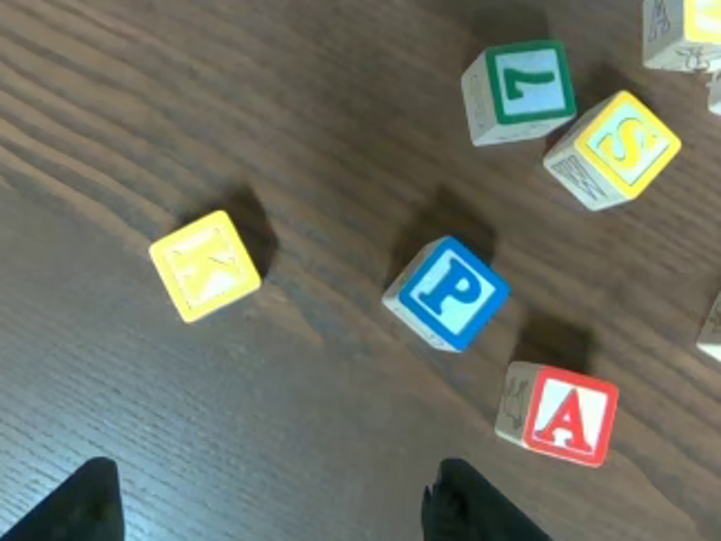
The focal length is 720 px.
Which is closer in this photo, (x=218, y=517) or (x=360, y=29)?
(x=218, y=517)

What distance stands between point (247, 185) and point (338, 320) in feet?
0.208

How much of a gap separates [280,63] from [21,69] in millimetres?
103

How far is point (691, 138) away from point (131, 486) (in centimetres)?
26.0

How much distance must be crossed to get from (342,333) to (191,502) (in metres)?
0.085

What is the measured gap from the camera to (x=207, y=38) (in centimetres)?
28.0

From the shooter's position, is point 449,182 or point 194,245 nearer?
point 194,245

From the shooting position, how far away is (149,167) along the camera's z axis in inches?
10.76

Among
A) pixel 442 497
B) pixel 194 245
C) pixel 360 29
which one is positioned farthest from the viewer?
pixel 360 29

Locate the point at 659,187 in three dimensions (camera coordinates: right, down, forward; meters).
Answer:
(0.119, -0.034, 0.304)

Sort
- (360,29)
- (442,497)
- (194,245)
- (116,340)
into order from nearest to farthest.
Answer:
1. (442,497)
2. (194,245)
3. (116,340)
4. (360,29)

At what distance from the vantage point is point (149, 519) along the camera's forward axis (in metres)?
0.265

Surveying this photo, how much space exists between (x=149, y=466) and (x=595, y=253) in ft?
0.630

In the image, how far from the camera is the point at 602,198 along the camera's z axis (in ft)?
0.933

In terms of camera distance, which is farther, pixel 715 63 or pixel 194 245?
pixel 715 63

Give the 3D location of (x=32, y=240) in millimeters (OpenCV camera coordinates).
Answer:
(-127, -11, 265)

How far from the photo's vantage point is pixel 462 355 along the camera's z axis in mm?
287

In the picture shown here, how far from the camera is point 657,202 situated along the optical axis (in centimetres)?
30.4

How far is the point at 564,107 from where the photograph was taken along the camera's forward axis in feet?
0.879

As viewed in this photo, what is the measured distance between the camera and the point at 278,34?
0.285 metres

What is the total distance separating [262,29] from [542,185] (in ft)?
0.419

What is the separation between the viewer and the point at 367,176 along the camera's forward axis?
0.286 m

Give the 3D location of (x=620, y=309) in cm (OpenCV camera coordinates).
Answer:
(10.1, 1.5, 29.8)
